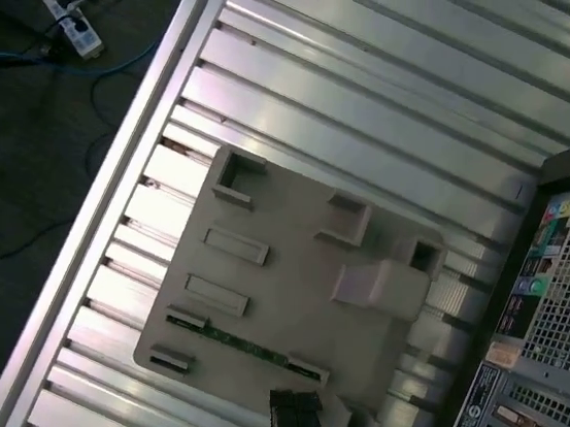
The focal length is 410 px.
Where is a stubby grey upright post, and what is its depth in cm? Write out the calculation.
Pixel: (383, 287)
Opposite edges: (375, 308), (389, 258)
Apparent size = √((389 - 375)² + (308 - 258)²) = 52 px
Actual size ≈ 2.8 cm
Distance from the camera = focal length · actual size / apparent size = 410 · 2.8 / 52 = 22.1 cm
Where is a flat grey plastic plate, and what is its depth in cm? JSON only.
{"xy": [290, 273], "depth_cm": 35.7}
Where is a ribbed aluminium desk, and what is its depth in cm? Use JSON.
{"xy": [351, 125], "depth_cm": 37.3}
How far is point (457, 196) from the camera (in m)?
0.373
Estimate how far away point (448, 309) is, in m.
0.368
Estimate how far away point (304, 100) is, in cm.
37.3
